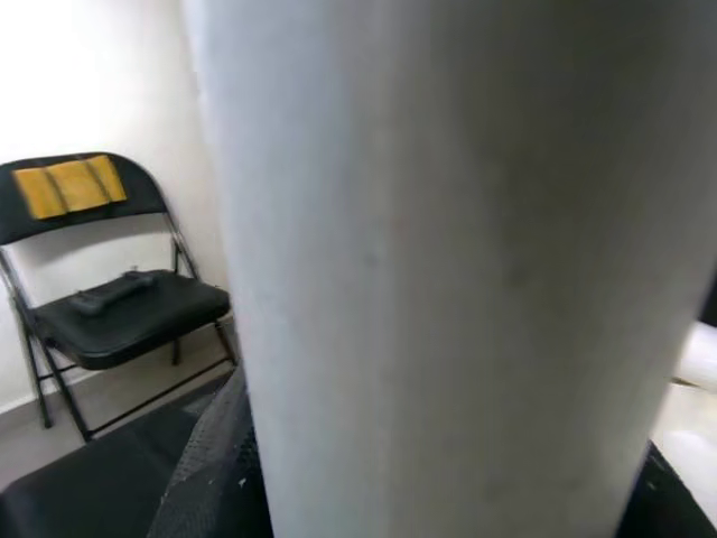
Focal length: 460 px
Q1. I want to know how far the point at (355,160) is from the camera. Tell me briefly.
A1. Roughly 4.9 centimeters from the viewpoint.

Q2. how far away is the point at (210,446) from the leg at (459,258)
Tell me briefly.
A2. Best guess: 4.4 centimeters.

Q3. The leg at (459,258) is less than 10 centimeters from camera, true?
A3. yes

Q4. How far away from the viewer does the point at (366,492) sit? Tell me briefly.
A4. Its depth is about 6.2 centimeters.

